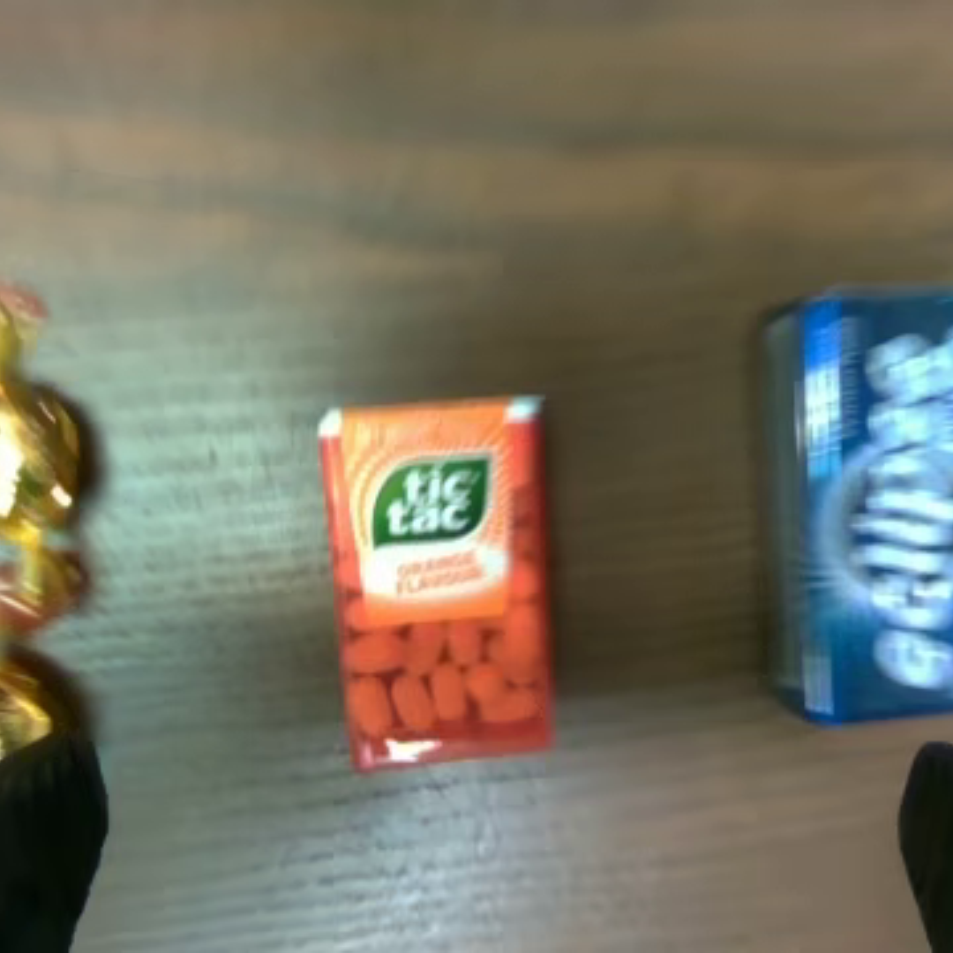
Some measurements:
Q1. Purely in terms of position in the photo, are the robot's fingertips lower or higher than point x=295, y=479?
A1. lower

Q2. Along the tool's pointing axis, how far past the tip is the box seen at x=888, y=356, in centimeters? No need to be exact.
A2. 8

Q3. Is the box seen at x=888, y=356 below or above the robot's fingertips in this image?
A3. above

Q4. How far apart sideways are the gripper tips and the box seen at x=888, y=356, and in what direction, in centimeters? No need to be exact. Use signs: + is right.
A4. 7

